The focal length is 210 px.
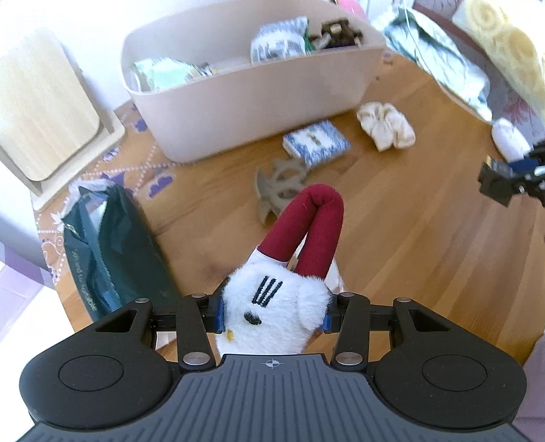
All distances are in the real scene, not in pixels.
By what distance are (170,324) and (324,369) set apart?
0.069 metres

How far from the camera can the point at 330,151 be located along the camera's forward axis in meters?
0.227

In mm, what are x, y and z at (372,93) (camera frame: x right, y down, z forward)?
(179, -232, 306)

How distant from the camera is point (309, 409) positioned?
0.036 m

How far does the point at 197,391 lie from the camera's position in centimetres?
4.1

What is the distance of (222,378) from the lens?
0.047 m

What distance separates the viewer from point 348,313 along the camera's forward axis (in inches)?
3.10

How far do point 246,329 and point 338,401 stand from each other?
0.066m

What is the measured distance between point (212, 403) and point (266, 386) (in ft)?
0.051

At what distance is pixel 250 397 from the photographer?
0.133ft

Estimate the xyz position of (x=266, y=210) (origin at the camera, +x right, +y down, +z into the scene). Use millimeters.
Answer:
(-6, -10, 206)

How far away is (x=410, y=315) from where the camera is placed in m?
0.071

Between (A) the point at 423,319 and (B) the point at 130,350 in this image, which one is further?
(A) the point at 423,319

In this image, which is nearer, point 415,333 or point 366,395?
point 366,395

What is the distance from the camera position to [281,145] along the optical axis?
248mm

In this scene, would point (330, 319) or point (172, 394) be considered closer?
point (172, 394)

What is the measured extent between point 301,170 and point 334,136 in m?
0.067

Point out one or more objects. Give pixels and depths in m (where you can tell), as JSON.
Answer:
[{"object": "wooden table", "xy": [412, 237]}, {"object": "white plush toy", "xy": [274, 306], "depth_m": 0.099}]
